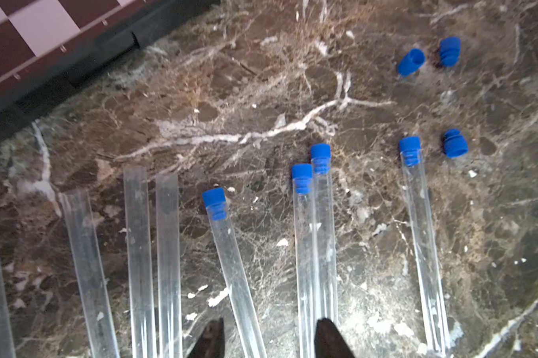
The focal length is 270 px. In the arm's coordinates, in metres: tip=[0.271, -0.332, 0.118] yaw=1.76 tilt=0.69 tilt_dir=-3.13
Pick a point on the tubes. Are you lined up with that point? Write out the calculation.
Tubes: at (139, 257)
Where the gripper would land if lowered vertically: (244, 283)
Error right in the picture ≈ -0.074 m
Error up in the picture ≈ 0.018 m
Picture right, in the arm's axes = (cos(yaw), sin(yaw)) = (cos(1.76), sin(1.76)) = (-0.188, 0.982)
Picture up, in the arm's axes = (-sin(yaw), cos(yaw)) = (-0.982, -0.188)
Move = error right × picture right + error up × picture up = -0.074 × (-0.188, 0.982) + 0.018 × (-0.982, -0.188) = (-0.004, -0.076) m
Goal = tip + move = (0.271, -0.332) + (-0.004, -0.076) = (0.267, -0.408) m
Length of the move = √((-0.004)² + (-0.076)²) = 0.076 m
Lined up (within 0.02 m)? 0.076 ≥ 0.02, so no
